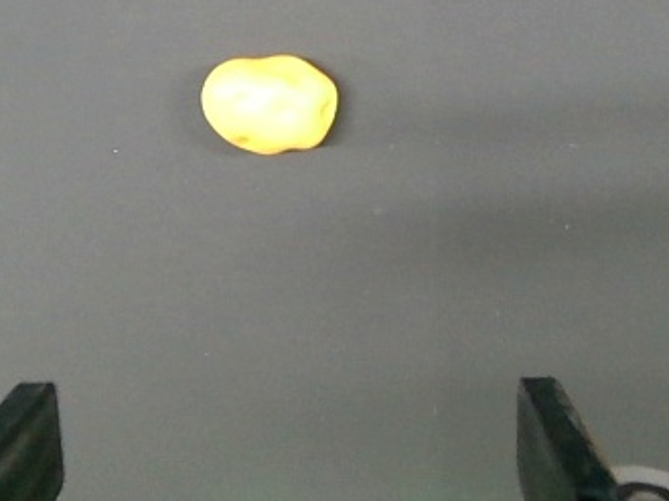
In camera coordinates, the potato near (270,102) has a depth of 527 mm.
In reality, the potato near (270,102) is 94 mm wide.
